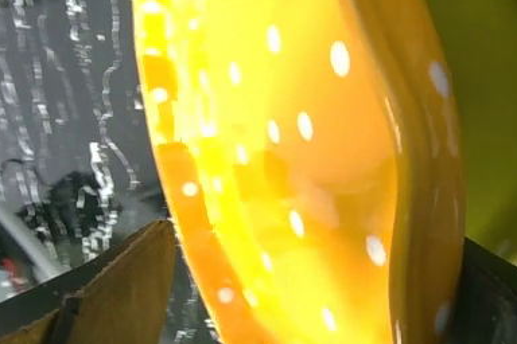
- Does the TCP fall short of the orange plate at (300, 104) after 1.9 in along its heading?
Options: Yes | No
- No
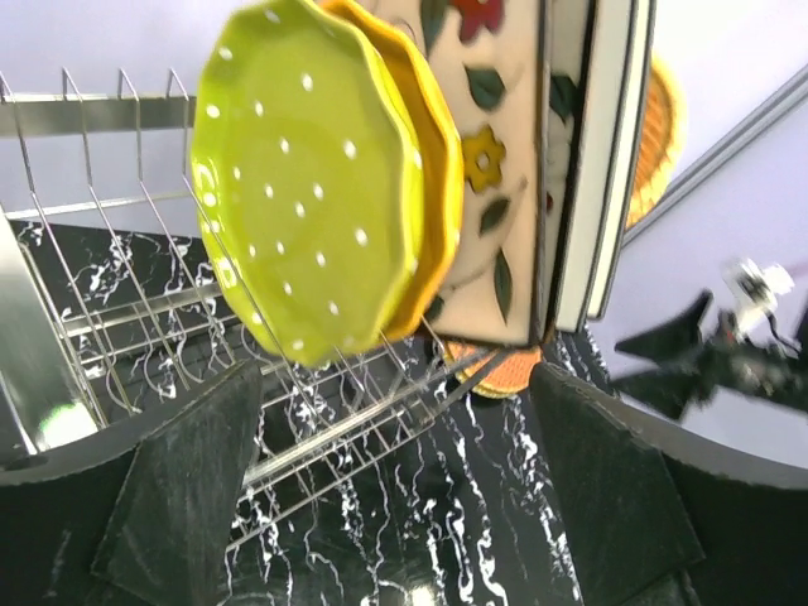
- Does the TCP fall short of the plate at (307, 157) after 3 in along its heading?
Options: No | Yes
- Yes
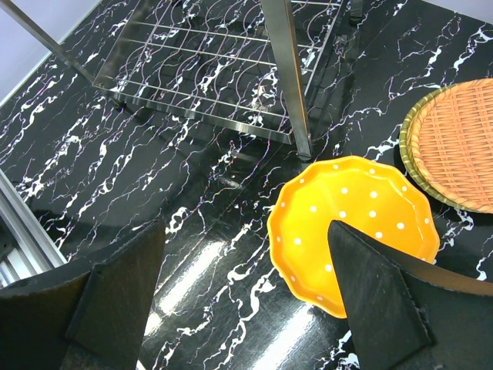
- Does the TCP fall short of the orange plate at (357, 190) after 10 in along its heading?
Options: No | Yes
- No
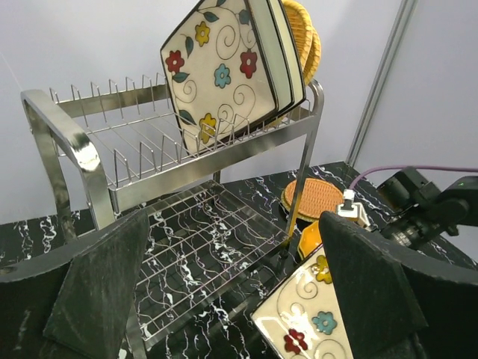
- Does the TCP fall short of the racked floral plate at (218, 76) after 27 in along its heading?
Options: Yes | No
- No
